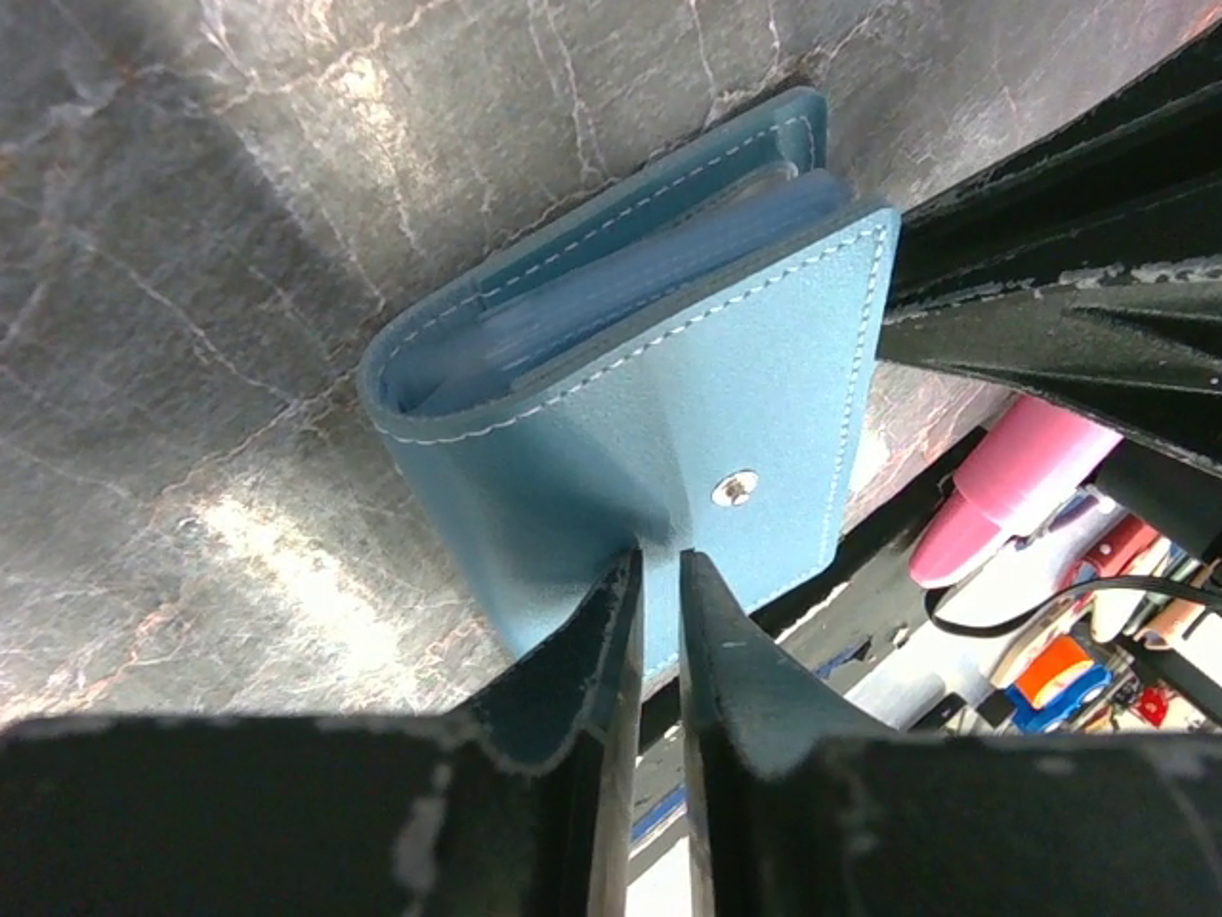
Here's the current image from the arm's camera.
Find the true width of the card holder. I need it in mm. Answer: 74
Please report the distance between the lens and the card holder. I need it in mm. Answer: 107
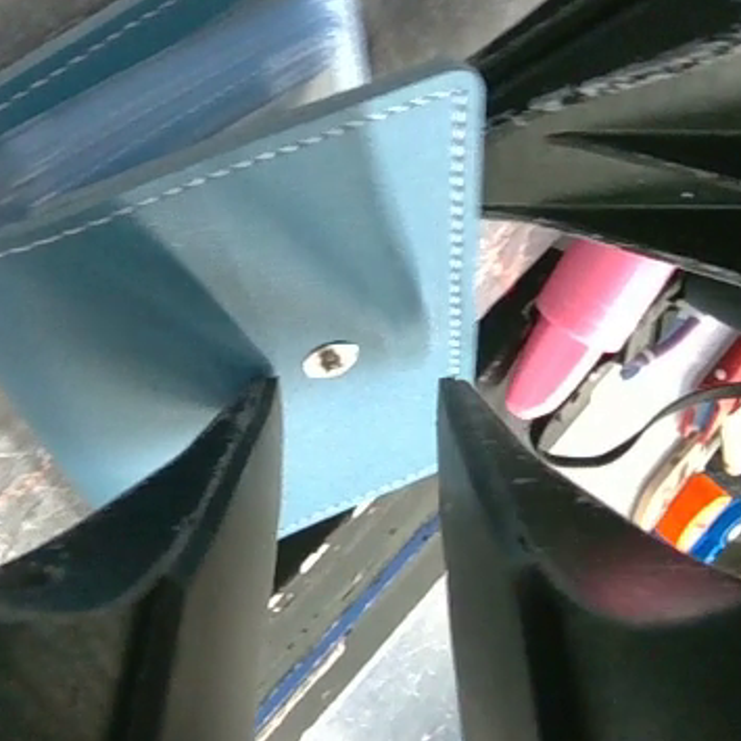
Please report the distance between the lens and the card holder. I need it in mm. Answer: 113
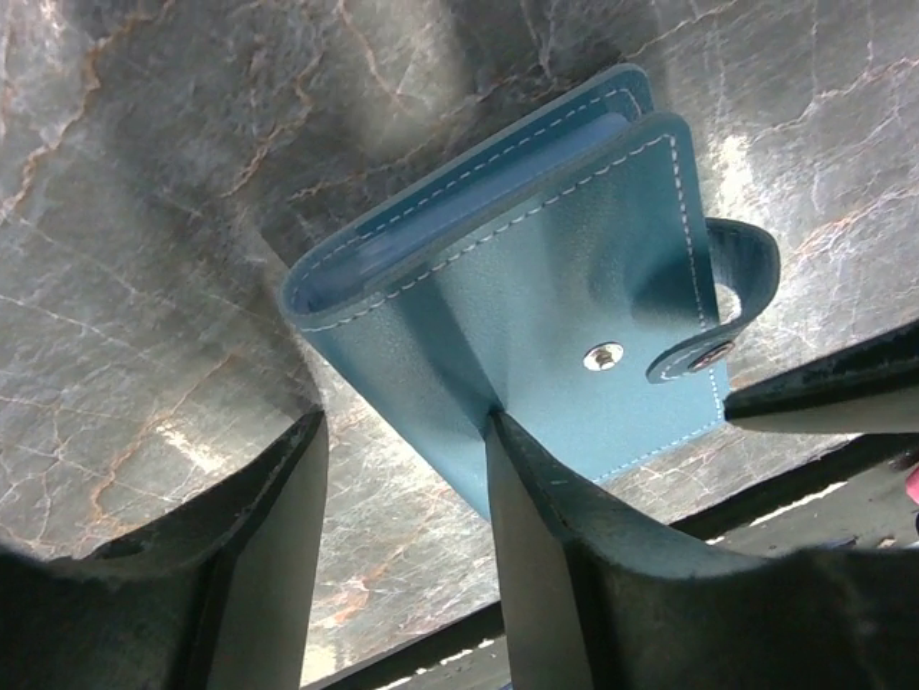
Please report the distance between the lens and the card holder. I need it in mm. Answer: 116
